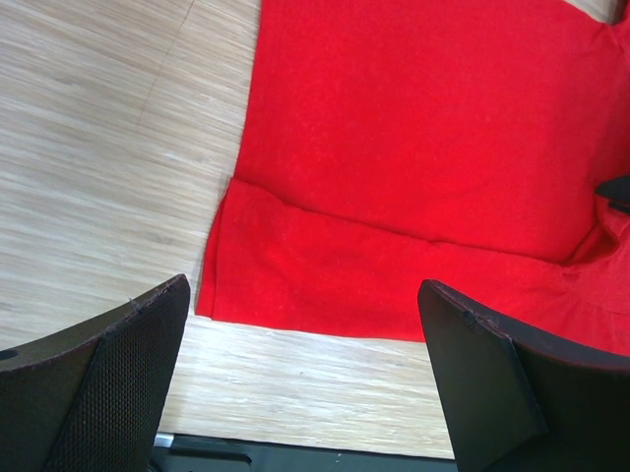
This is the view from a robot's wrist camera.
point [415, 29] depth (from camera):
342 millimetres
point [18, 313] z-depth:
272 millimetres
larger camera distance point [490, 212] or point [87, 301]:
point [490, 212]
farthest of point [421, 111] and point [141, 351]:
point [421, 111]
